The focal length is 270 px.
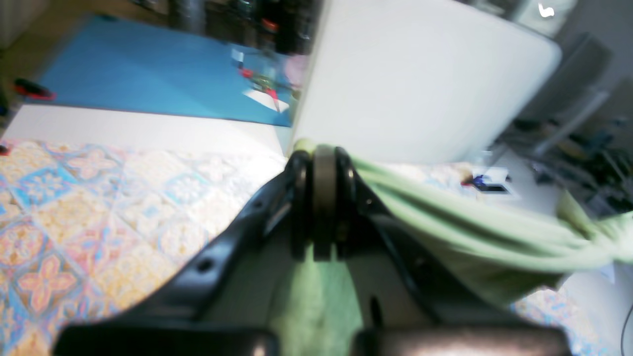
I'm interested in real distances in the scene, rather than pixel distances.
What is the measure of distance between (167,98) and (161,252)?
506 mm

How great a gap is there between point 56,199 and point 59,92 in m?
0.370

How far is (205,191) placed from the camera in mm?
589

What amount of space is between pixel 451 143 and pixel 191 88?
87.6 cm

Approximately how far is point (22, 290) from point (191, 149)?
390 millimetres

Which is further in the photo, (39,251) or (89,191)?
(89,191)

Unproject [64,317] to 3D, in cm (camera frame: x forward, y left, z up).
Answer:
(37.2, 36.3, -19.4)

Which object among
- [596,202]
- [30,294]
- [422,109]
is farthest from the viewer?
[596,202]

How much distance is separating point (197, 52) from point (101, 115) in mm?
496

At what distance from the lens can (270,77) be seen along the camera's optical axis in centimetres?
104.5

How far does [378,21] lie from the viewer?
0.544 metres

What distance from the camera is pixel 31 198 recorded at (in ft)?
1.559

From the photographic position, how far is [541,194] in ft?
3.716

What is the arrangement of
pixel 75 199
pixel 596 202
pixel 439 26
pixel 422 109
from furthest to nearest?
pixel 596 202 > pixel 422 109 > pixel 439 26 > pixel 75 199

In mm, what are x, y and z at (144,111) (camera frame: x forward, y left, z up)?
(715, 472, 184)

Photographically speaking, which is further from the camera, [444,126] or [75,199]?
[444,126]

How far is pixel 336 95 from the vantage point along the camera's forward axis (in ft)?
2.091

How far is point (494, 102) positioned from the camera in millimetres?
830

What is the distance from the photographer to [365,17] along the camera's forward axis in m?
0.530

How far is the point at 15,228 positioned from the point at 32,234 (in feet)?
0.099

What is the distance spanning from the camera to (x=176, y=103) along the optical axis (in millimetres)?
778

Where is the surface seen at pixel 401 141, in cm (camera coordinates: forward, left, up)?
(82.4, -24.6, 12.0)
